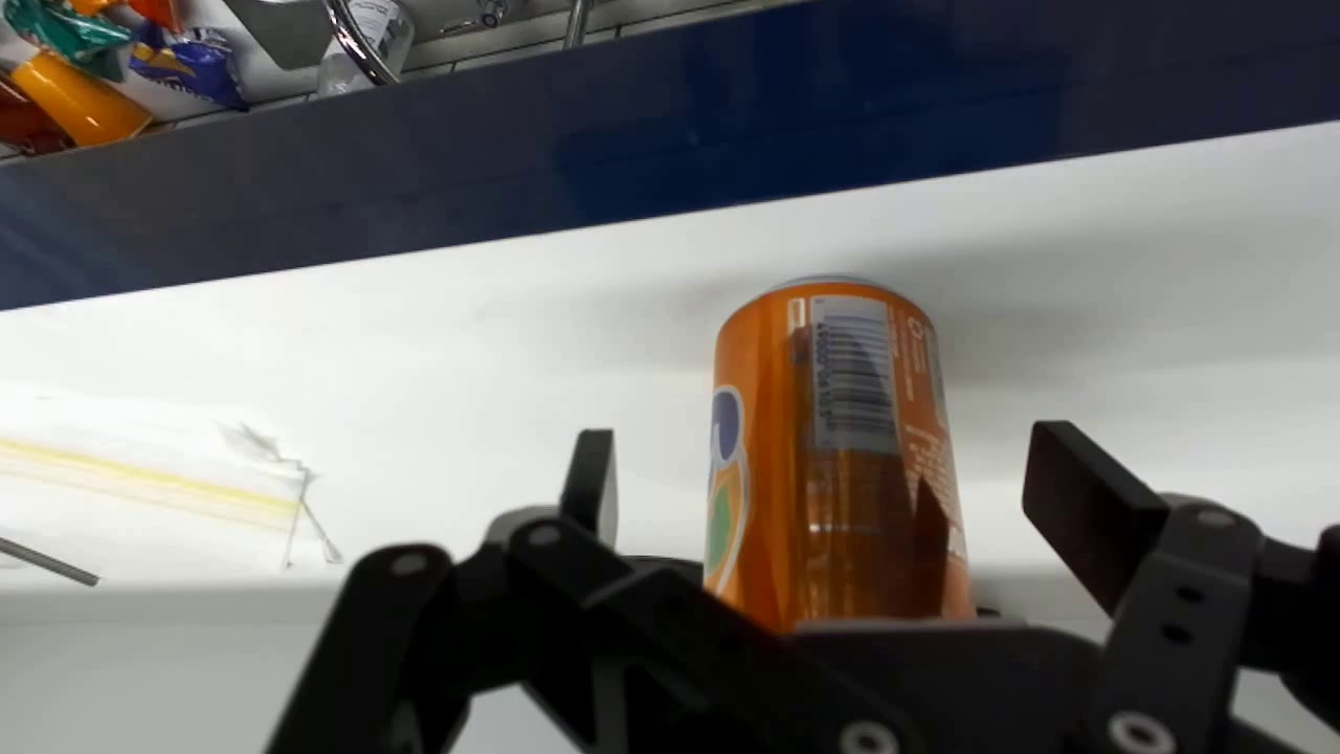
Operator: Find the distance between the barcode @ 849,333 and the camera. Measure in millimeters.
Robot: 173 millimeters.
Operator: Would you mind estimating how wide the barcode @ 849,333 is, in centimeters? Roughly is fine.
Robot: 2 centimeters.
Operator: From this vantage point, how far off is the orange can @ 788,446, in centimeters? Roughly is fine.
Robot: 16 centimeters.
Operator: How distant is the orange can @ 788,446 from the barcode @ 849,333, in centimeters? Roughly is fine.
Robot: 3 centimeters.
